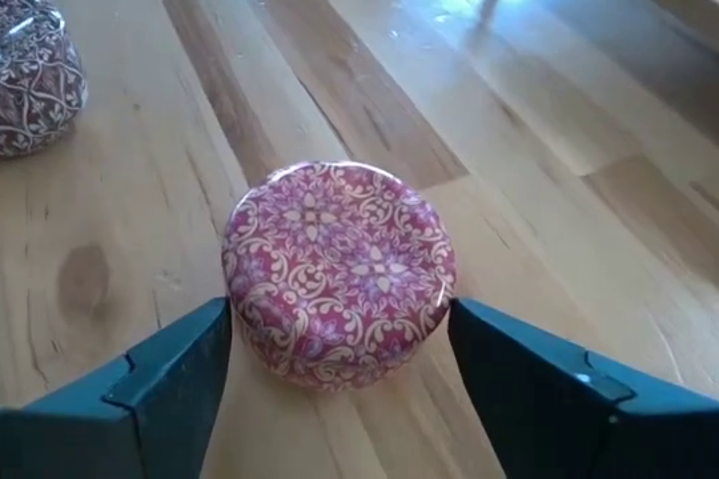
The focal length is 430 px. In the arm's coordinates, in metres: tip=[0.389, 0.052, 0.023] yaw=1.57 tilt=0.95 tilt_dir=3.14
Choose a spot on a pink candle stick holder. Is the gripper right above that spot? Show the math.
Pink candle stick holder: at (338, 270)
Where the gripper would land: (350, 313)
Gap right in the picture: about -0.003 m
Gap up in the picture: about 0.008 m
Picture right, in the arm's axes = (cos(yaw), sin(yaw)) = (cos(1.57), sin(1.57)) = (0.001, 1.000)
Picture up, in the arm's axes = (-sin(yaw), cos(yaw)) = (-1.000, 0.001)
Move = gap right * picture right + gap up * picture up = -0.003 * (0.001, 1.000) + 0.008 * (-1.000, 0.001) = (-0.008, -0.003) m
Goal = tip + move = (0.389, 0.052) + (-0.008, -0.003) = (0.381, 0.049) m
Distance to move = sqrt((-0.008)^2 + (-0.003)^2) = 0.009 m
Lined up (within 0.02 m)? 0.009 < 0.02, so yes
